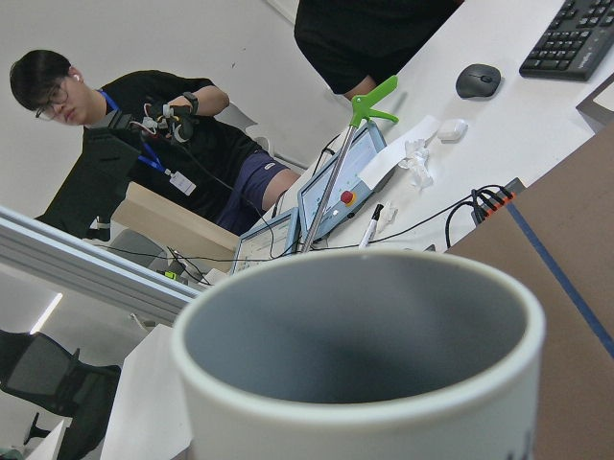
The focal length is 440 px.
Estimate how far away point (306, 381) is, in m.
0.154
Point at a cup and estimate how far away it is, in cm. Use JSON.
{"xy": [374, 354], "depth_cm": 15.5}
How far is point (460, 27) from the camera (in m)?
1.038
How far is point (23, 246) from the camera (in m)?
0.510
